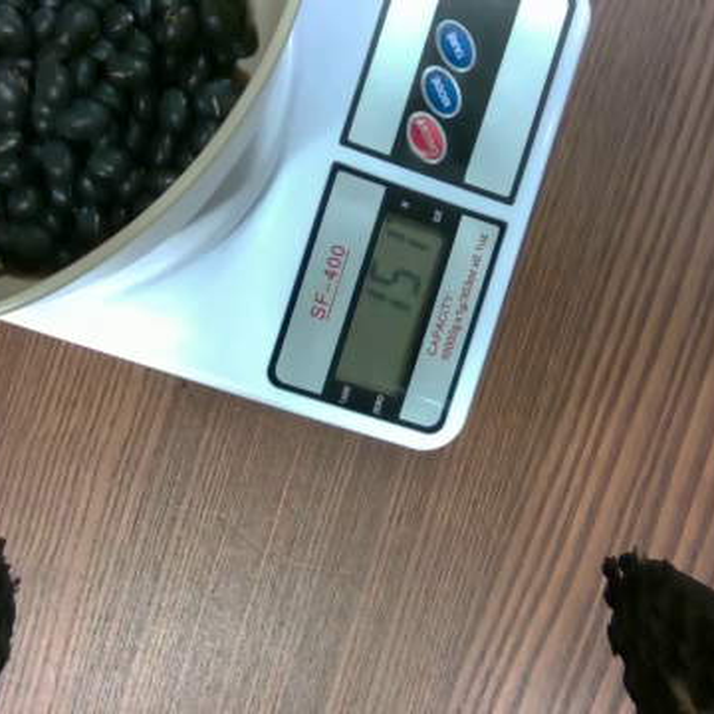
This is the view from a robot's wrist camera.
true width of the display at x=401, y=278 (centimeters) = 2.0
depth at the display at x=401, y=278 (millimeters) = 191
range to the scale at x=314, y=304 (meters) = 0.188
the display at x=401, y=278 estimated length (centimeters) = 5.1
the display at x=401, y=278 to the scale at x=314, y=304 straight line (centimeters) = 2.7
